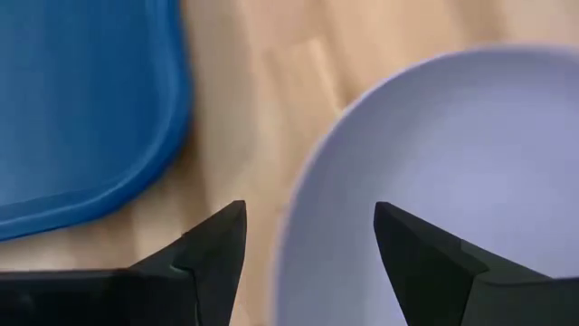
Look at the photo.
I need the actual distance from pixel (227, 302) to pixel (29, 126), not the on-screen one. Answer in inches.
I'd say 6.4 in.
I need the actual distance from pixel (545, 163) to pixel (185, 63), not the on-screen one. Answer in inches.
I'd say 8.6 in.
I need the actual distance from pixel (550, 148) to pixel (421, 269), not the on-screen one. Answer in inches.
I'd say 6.4 in.
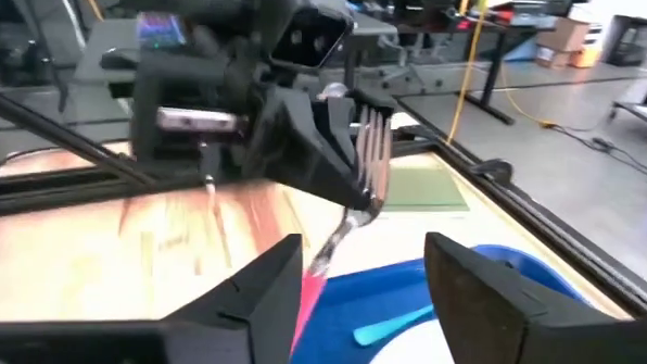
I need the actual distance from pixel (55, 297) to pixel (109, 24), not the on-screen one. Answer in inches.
I'd say 39.1 in.
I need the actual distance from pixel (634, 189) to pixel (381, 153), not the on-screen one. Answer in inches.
I'd say 112.3 in.
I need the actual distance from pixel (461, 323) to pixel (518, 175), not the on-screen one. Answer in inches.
I'd say 100.5 in.
